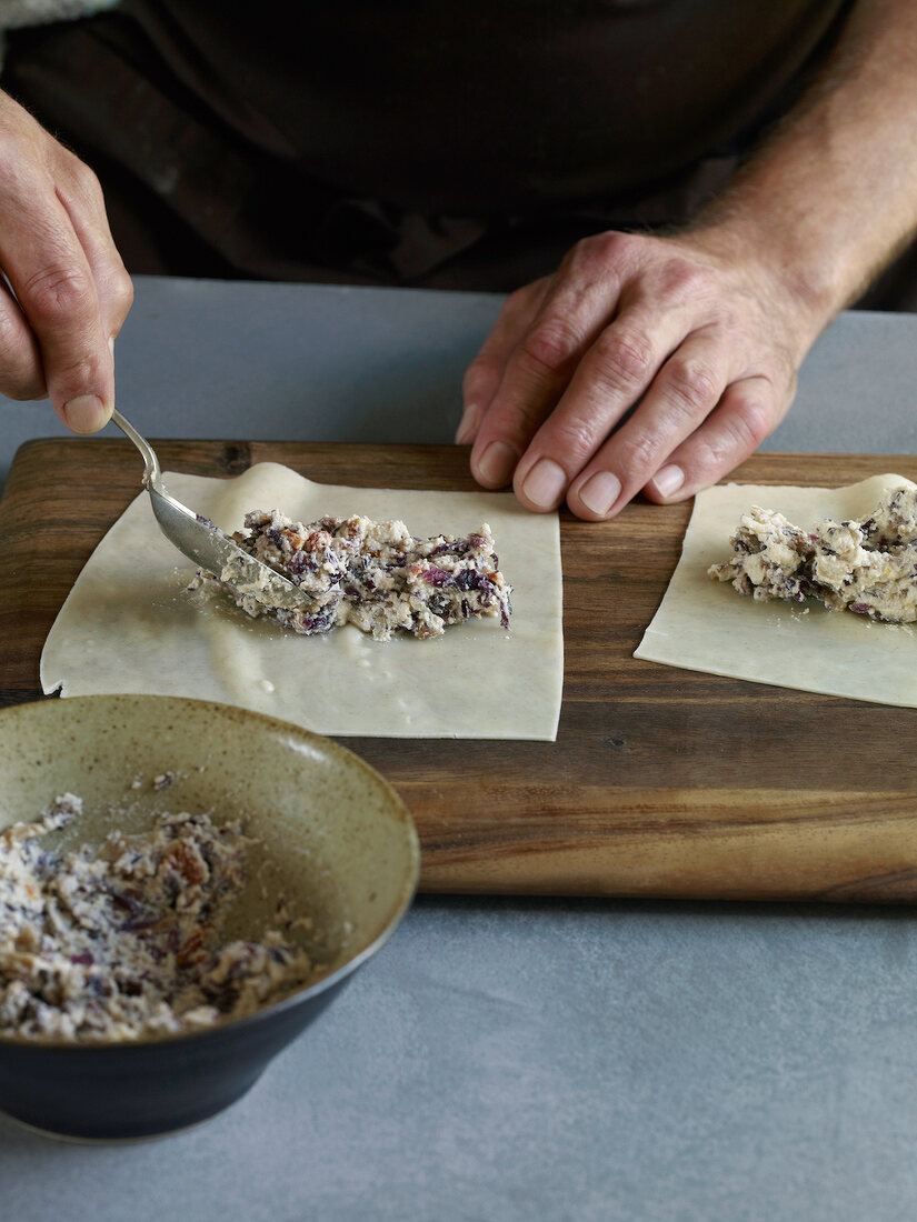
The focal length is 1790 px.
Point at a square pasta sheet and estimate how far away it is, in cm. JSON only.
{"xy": [335, 664], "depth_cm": 50.0}
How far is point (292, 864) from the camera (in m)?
0.40
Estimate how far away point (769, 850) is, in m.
0.44
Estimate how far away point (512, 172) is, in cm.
72.6
